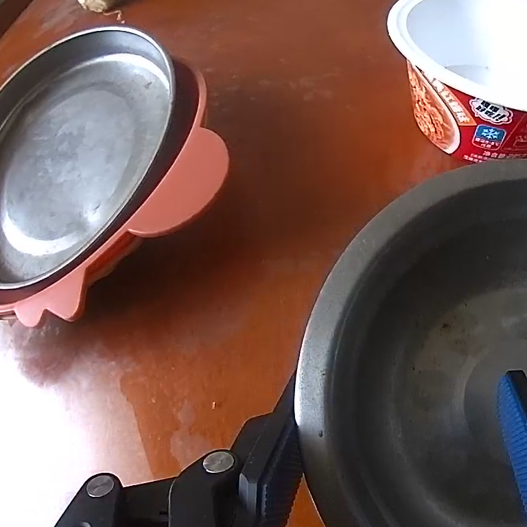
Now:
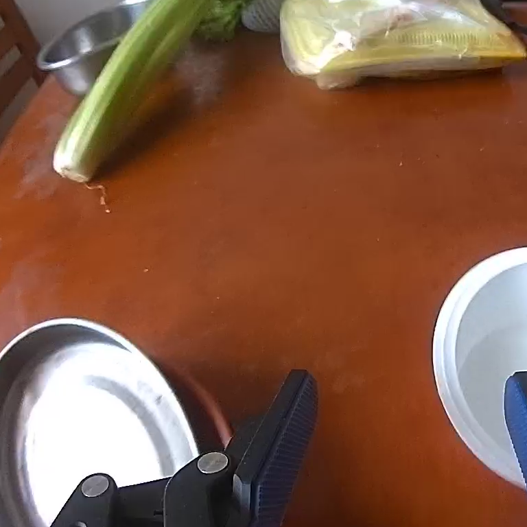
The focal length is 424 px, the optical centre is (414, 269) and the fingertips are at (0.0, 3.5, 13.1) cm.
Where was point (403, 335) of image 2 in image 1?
[371, 74]
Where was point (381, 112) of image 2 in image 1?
out of view
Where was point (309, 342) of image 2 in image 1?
[287, 71]
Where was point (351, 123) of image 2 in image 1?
out of view
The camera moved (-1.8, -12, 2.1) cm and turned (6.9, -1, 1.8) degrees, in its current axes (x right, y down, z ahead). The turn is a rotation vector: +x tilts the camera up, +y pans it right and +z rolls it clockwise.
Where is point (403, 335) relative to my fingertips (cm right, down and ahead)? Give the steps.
In image 1: (371, 74)
Lens distortion: too large to triangulate
Estimated depth ≈ 21.7 cm
Right of the camera = (x - centre x) * depth / focal length = (403 - 414) * 21.7 / 424 = -0.6 cm
Down from the camera = (y - centre y) * depth / focal length = (335 - 269) * 21.7 / 424 = 3.4 cm
Offset = (right, down, depth) - fingertips = (-0.6, 3.4, 21.7) - (0.0, 3.5, 13.1) = (-0.6, -0.1, 8.6) cm
Between the fingers? no
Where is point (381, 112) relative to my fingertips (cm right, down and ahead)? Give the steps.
In image 1: out of view, so can't triangulate
Estimated depth ≈ 32.4 cm
Right of the camera ≈ -2.7 cm
Down from the camera ≈ -12.6 cm
Offset = (right, down, depth) - fingertips = (-2.7, -12.6, 32.4) - (0.0, 3.5, 13.1) = (-2.7, -16.1, 19.3) cm
Between the fingers? no
